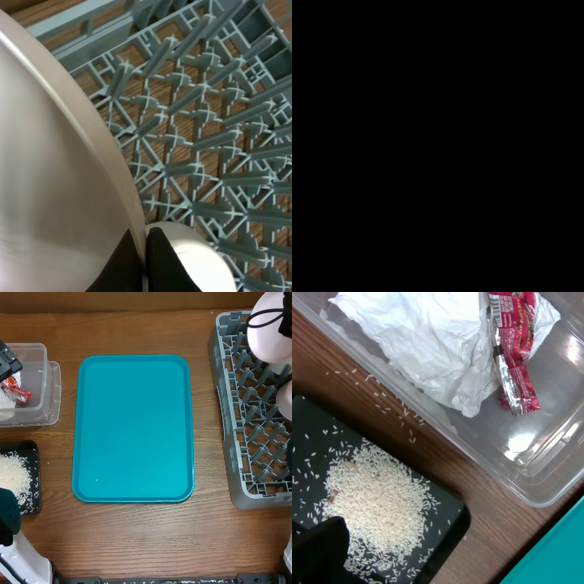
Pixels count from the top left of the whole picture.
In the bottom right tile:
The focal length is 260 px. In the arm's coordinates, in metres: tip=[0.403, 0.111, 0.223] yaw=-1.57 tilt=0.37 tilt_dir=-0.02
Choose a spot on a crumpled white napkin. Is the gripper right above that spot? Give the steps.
Crumpled white napkin: at (434, 341)
Going straight down, the gripper lands at: (473, 451)
Error right in the picture ≈ -0.042 m
Error up in the picture ≈ 0.121 m
Picture right, in the arm's axes = (cos(yaw), sin(yaw)) = (cos(-1.57), sin(-1.57)) = (0.001, -1.000)
Picture up, in the arm's axes = (-sin(yaw), cos(yaw)) = (1.000, 0.001)
Move = error right * picture right + error up * picture up = -0.042 * (0.001, -1.000) + 0.121 * (1.000, 0.001) = (0.121, 0.042) m
New position = tip + move = (0.403, 0.111) + (0.121, 0.042) = (0.524, 0.153) m
Length of the move = sqrt(0.121^2 + 0.042^2) = 0.128 m
Lined up (within 0.02 m)? 0.128 >= 0.02, so no
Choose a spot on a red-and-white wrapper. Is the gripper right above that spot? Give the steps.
Red-and-white wrapper: at (511, 348)
Going straight down, the gripper lands at: (473, 451)
Error right in the picture ≈ 0.038 m
Error up in the picture ≈ 0.111 m
Picture right, in the arm's axes = (cos(yaw), sin(yaw)) = (cos(-1.57), sin(-1.57)) = (0.001, -1.000)
Picture up, in the arm's axes = (-sin(yaw), cos(yaw)) = (1.000, 0.001)
Move = error right * picture right + error up * picture up = 0.038 * (0.001, -1.000) + 0.111 * (1.000, 0.001) = (0.111, -0.038) m
New position = tip + move = (0.403, 0.111) + (0.111, -0.038) = (0.514, 0.073) m
Length of the move = sqrt(0.111^2 + (-0.038)^2) = 0.117 m
Lined up (within 0.02 m)? 0.117 >= 0.02, so no
